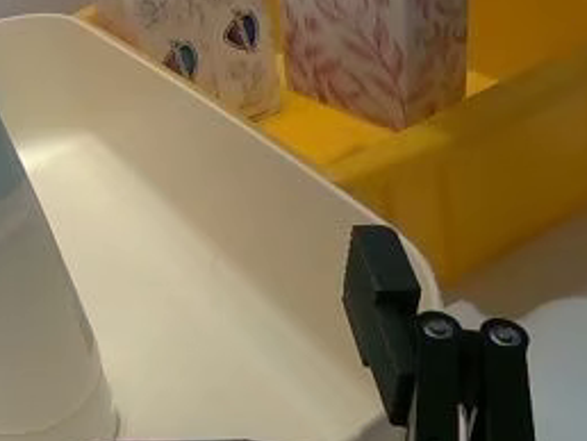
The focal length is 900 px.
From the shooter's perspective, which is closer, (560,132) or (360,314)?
(360,314)

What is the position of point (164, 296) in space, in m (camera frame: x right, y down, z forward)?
(-0.052, 0.031, 0.368)

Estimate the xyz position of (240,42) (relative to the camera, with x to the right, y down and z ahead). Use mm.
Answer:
(-26, -88, 441)

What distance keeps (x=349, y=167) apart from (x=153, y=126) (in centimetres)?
12.4

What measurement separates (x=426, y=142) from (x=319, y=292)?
0.059 metres

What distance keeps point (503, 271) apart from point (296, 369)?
87 mm

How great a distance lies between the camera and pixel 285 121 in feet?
1.524

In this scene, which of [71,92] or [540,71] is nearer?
[540,71]

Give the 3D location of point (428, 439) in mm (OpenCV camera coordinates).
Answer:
(20, 33, 150)

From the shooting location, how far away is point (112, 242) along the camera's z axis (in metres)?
0.405

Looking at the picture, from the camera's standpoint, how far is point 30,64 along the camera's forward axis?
0.459m

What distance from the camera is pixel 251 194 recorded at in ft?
1.052

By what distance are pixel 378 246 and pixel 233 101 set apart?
28.6 centimetres

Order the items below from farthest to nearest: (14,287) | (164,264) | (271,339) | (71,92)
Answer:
1. (71,92)
2. (164,264)
3. (271,339)
4. (14,287)

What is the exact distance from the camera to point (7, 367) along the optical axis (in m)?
0.262

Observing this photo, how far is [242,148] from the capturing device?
31.6 centimetres

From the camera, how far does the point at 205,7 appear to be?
42.3 cm

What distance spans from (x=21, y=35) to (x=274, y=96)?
137 mm

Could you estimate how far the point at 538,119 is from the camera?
0.328 metres

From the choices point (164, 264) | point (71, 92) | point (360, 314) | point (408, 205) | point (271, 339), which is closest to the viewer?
point (360, 314)

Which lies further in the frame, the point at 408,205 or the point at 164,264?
the point at 164,264

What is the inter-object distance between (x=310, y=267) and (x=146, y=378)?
0.259 ft

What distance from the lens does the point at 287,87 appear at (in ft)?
1.579
